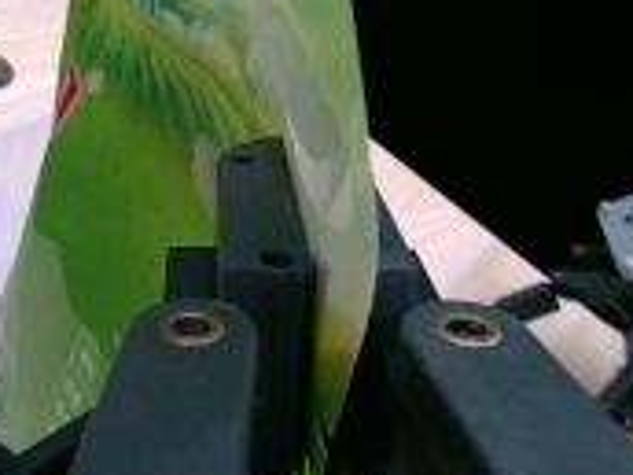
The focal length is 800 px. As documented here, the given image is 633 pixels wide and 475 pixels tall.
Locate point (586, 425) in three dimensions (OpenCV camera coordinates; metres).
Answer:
(0.021, 0.015, 0.067)

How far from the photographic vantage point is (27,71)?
0.549 metres

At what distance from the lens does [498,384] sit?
71 millimetres

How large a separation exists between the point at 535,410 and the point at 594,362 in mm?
542

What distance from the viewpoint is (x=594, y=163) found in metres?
0.995

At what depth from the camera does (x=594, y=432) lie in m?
0.066

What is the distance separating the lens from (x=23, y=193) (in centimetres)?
39.4

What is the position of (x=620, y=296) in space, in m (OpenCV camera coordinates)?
(0.172, 0.033, 0.481)

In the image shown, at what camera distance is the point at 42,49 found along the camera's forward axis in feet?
1.886

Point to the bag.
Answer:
(185,97)

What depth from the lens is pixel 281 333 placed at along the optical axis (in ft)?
0.275

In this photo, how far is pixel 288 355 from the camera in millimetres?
84
